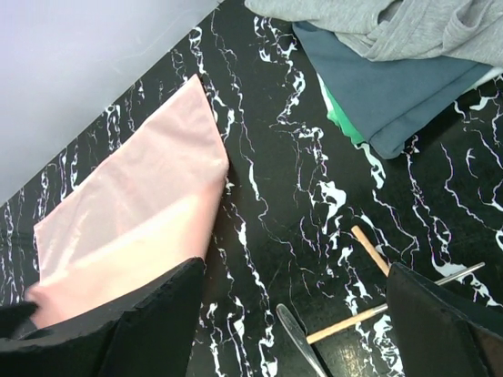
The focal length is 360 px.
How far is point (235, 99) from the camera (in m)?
0.474
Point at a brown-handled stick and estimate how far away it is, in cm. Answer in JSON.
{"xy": [318, 336], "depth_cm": 35.8}
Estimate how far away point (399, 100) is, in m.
0.316
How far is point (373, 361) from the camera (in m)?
0.333
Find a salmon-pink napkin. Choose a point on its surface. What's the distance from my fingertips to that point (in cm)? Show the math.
Where the fingertips would meet: at (290, 269), depth ≈ 14.9 cm
Salmon-pink napkin: at (140, 216), depth ≈ 53.8 cm
Ahead = object depth − fingertip depth = 53.8 − 14.9 = 38.9 cm
Right of the fingertips ≈ -23.2 cm
Down from the fingertips ≈ -2.9 cm
Distance = √(ahead² + right² + down²) = √(38.9² + (-23.2)² + (-2.9)²) = 45.4 cm
